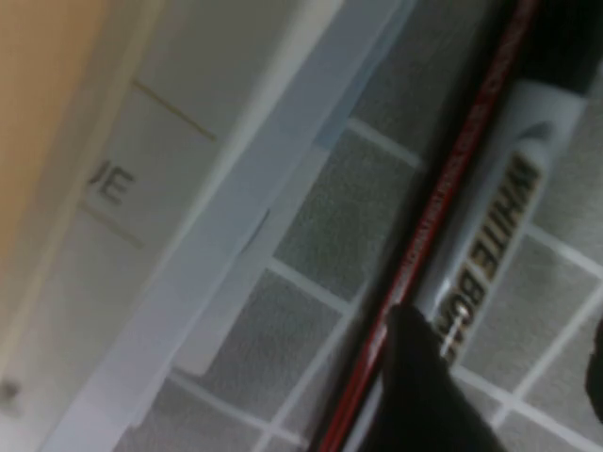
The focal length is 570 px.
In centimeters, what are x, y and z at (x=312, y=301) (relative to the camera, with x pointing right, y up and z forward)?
(0.5, -1.8, 14.5)

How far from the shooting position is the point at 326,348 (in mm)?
148

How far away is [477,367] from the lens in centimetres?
15.2

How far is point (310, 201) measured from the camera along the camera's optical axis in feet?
0.459

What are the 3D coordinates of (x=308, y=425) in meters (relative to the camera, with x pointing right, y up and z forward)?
(0.004, -0.052, 0.155)

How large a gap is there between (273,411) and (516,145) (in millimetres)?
92

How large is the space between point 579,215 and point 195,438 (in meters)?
0.118

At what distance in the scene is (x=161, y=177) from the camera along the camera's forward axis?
72mm

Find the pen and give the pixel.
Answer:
[490, 245]

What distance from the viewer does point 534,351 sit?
6.03 inches

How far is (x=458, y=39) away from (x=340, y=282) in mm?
62

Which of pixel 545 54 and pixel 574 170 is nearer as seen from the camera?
pixel 545 54

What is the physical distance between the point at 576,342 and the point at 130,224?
129 millimetres

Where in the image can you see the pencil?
(443, 198)

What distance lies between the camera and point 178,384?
0.153 metres

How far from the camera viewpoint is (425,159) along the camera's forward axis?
0.443ft

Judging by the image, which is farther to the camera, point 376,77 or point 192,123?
point 376,77

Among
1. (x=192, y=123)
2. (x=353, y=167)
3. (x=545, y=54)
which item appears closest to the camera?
(x=192, y=123)

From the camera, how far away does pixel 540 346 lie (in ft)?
0.506
